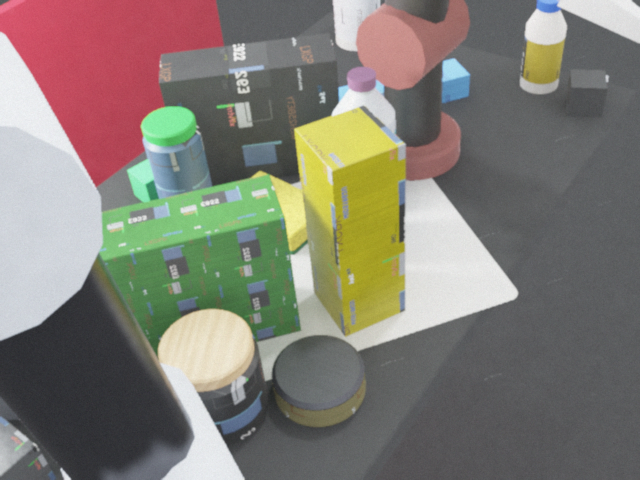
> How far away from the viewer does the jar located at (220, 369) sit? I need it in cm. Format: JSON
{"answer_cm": 63.9}
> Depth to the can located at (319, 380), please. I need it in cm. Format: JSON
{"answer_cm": 69.8}
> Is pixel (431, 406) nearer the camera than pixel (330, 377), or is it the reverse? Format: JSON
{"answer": "pixel (330, 377)"}
